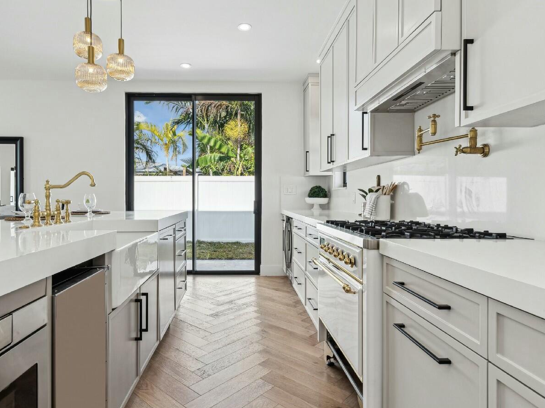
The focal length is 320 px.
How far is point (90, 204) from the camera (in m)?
2.63
